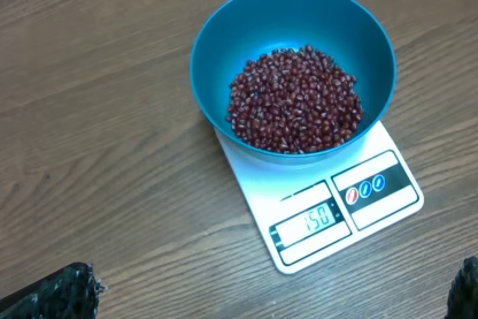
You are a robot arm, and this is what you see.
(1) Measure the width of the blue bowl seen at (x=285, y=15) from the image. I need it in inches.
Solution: 6.5in
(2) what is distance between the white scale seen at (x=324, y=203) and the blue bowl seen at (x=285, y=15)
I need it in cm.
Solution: 18.1cm
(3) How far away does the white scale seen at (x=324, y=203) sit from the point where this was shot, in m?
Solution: 0.344m
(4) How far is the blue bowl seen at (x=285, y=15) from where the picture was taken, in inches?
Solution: 14.1in
